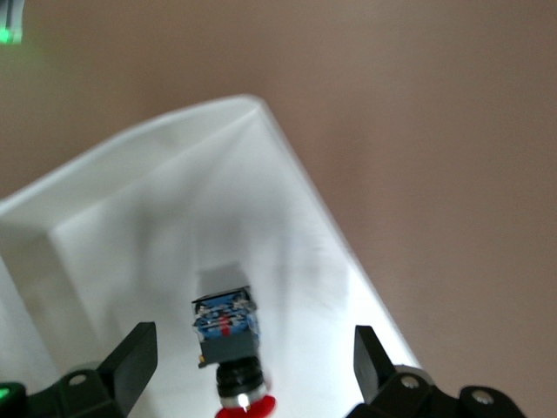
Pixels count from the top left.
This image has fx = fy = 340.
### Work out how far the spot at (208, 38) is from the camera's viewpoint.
Approx. 16.1 in.

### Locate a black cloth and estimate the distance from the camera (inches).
Not found.

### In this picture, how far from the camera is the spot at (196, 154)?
Approx. 10.0 in.

